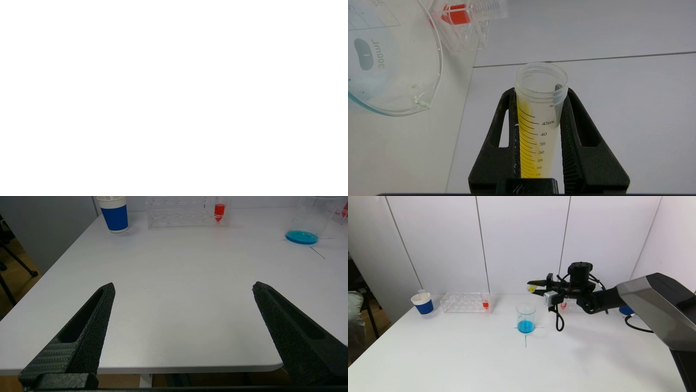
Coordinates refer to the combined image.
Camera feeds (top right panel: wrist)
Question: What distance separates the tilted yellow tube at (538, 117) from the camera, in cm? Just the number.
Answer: 11.2

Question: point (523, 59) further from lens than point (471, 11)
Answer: yes

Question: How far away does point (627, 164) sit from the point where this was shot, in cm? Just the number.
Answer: 28.9

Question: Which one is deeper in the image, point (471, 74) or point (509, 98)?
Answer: point (471, 74)

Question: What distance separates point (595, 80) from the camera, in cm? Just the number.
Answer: 37.2

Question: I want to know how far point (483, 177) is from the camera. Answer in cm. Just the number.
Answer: 7.1

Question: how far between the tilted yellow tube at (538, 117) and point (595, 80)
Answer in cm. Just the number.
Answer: 30.1

